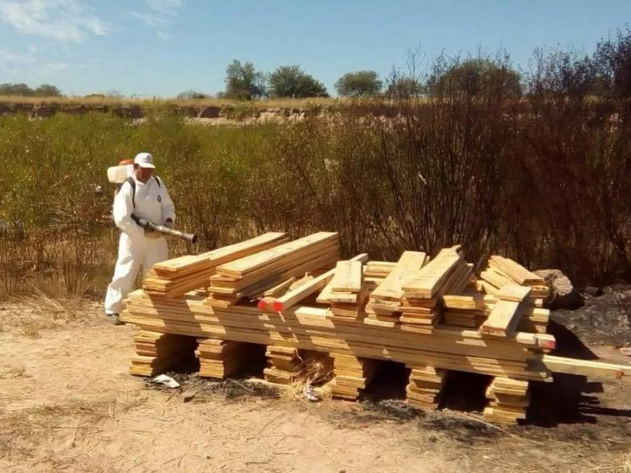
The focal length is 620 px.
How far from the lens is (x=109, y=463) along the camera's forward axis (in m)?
4.13

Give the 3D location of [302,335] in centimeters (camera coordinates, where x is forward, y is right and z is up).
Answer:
(515, -11, -82)

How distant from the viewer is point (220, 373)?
214 inches

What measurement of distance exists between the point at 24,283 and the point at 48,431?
4.69 metres

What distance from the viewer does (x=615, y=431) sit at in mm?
4433

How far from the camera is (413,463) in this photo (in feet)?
13.2

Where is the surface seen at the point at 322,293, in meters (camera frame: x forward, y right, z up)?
(5.22, 0.06, -0.48)

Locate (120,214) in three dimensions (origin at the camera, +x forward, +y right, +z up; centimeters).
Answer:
(715, -224, 25)

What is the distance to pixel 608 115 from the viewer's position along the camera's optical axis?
741 centimetres

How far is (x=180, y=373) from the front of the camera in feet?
18.7

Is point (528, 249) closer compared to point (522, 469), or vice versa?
point (522, 469)

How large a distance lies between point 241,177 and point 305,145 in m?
1.24

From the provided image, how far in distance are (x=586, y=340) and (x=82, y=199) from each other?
7.30m

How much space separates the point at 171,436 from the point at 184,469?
502mm

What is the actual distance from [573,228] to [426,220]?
1.90 metres

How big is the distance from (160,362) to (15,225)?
4480 mm

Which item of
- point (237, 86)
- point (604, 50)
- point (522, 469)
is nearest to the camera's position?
point (522, 469)

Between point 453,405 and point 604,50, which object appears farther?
point 604,50

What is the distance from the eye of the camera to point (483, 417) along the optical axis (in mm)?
4671

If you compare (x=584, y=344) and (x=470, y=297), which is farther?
(x=584, y=344)

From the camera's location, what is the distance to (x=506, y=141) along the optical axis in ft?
25.8

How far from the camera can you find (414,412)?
4759 millimetres

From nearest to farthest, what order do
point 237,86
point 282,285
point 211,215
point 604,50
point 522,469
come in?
point 522,469, point 282,285, point 604,50, point 211,215, point 237,86
